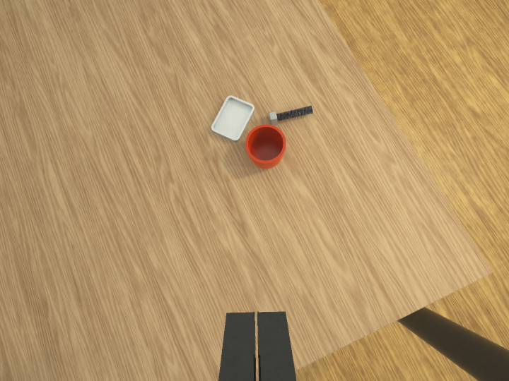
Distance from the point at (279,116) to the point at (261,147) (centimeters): 6.7
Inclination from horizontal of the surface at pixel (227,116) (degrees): 0
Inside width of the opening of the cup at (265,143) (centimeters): 6.1
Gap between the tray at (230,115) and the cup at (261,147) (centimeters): 2.5
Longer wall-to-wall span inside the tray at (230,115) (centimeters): 7.4
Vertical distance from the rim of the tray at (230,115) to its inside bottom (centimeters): 0.9
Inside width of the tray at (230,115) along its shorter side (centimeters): 5.4
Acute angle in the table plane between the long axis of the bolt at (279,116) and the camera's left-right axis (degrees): 12
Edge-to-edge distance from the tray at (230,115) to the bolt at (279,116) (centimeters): 2.9
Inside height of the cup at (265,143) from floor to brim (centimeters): 5.2
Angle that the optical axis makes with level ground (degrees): 80
